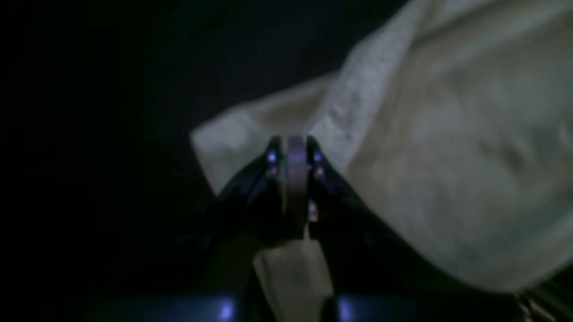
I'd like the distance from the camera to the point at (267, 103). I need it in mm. 178 mm
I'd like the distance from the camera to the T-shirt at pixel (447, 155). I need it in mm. 168 mm
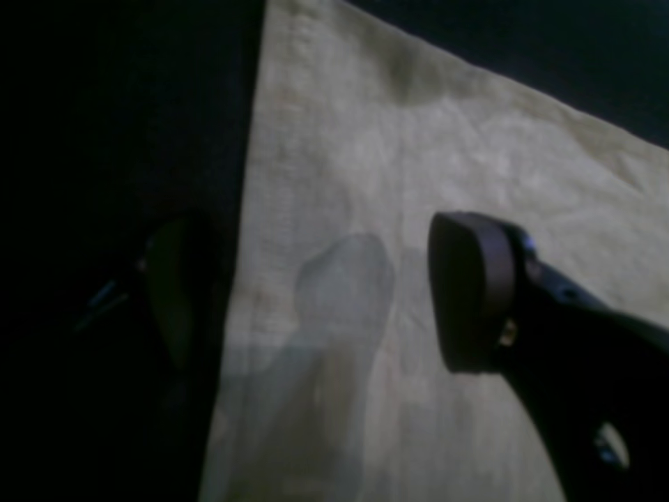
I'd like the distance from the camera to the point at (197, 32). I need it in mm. 108 mm
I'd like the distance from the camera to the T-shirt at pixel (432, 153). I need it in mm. 134 mm
